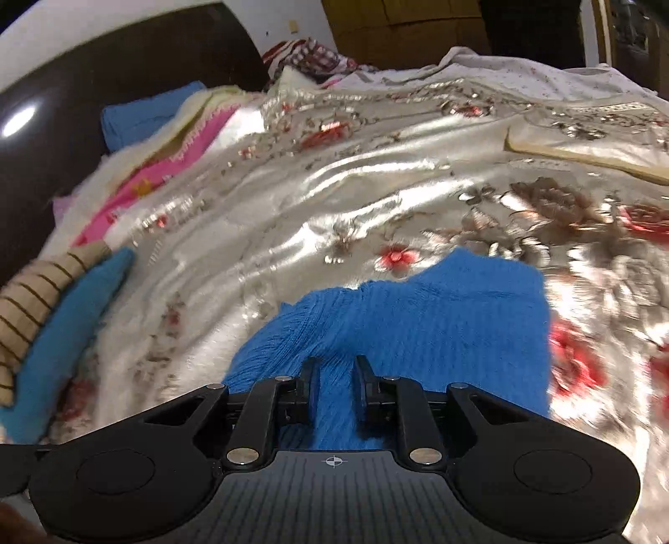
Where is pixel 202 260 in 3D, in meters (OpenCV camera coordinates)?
(-0.145, -0.032, 0.318)

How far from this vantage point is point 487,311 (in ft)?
0.48

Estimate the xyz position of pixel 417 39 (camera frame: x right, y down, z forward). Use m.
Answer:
(0.524, -1.575, 1.455)

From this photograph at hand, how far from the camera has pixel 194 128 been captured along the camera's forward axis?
23.20 inches

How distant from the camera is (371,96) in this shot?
0.59m

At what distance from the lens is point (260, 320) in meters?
0.24

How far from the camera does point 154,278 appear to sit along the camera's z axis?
33.6cm

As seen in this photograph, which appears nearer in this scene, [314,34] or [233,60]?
[233,60]

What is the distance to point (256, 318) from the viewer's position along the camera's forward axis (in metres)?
0.24

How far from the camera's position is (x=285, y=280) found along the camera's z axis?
0.858 feet

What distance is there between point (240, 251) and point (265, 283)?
62 millimetres

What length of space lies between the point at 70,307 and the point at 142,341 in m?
0.14

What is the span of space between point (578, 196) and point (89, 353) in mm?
576

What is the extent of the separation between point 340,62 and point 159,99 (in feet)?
1.89

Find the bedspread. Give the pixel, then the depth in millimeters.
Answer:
[334,201], 316 millimeters

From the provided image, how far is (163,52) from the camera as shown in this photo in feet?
2.35

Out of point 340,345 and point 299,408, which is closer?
point 299,408

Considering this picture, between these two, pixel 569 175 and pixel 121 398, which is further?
pixel 569 175
